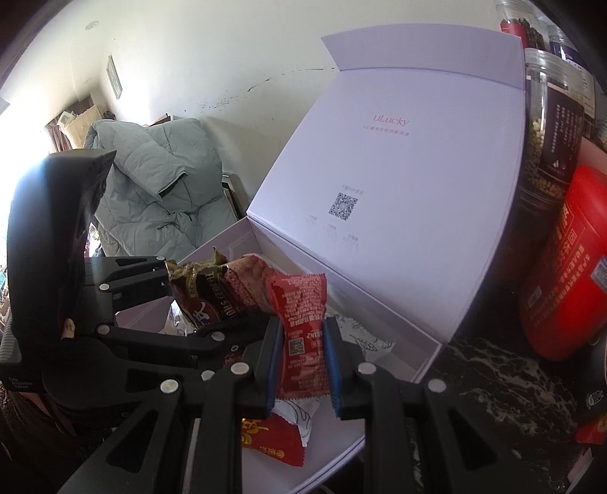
1. Tell me by how much the point at (150,233) is farther from the camera than the flat red packet at (273,436). In m, please.
Close to 0.438 m.
2. Verify: the point at (419,346) has smaller depth from the camera than the point at (312,76).
yes
3. Who's closer to the camera, the point at (126,317) or the point at (446,122)?
It's the point at (446,122).
4. What's the z-distance of the point at (412,248) from the camera in m?
Estimated at 0.134 m.
5. Report the depth value at the slim red sachet at (299,330). In m, please.
0.119 m or so.
